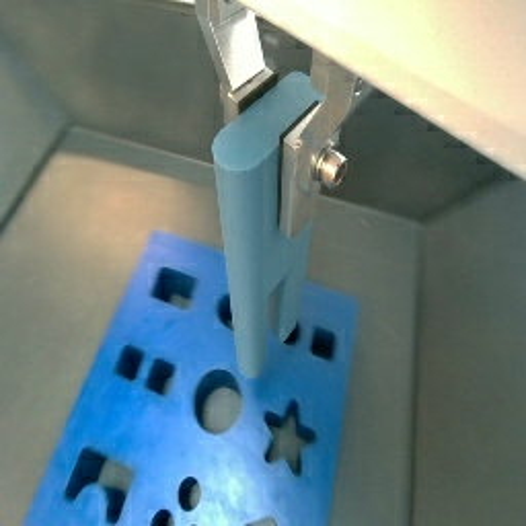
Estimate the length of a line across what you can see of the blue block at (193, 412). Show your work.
Physical size ≈ 22.7 cm
Edge pixels: (88, 376), (335, 461)
Size in the image = √((335 − 88)² + (461 − 376)²) = 261 px
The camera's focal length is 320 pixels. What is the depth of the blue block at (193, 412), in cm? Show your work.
Depth = focal length × physical size / size in the image = 320 × 22.7 / 261 = 27.8 cm
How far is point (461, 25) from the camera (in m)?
0.06
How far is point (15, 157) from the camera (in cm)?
44.7
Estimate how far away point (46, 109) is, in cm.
48.1
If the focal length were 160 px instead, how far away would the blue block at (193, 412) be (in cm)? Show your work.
Depth = focal length × physical size / size in the image = 160 × 22.7 / 261 = 13.9 cm
